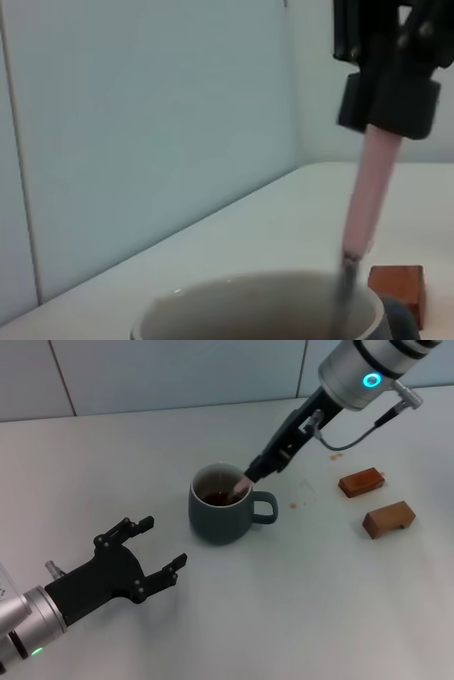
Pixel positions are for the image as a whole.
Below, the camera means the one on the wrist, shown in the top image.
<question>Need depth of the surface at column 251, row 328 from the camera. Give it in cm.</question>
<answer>Approximately 29.1 cm.</answer>
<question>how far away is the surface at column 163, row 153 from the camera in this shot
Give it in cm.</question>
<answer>Approximately 64.3 cm.</answer>
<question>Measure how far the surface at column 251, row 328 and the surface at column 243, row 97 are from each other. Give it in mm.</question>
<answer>Approximately 453 mm.</answer>
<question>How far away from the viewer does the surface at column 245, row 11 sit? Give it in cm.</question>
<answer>Approximately 72.6 cm.</answer>
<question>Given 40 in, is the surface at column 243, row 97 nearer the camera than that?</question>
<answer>Yes.</answer>
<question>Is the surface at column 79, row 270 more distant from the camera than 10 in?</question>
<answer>Yes.</answer>
